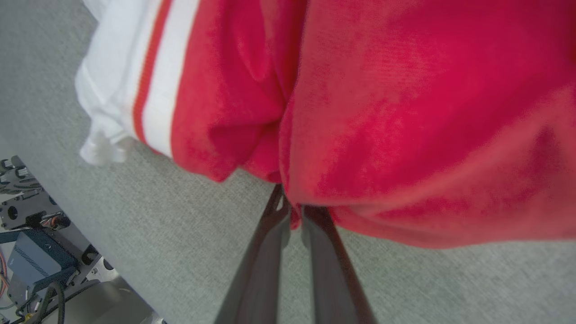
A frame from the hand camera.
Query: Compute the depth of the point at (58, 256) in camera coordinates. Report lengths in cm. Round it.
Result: Estimated at 33 centimeters.
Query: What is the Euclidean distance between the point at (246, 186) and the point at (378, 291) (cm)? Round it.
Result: About 8 centimeters apart.
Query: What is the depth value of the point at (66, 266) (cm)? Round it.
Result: I'd say 33 centimeters.
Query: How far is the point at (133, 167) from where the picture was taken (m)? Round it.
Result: Roughly 0.12 meters from the viewpoint.
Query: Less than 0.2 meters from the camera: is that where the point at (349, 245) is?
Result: yes
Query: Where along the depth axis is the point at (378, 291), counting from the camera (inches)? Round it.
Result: That's 4 inches.
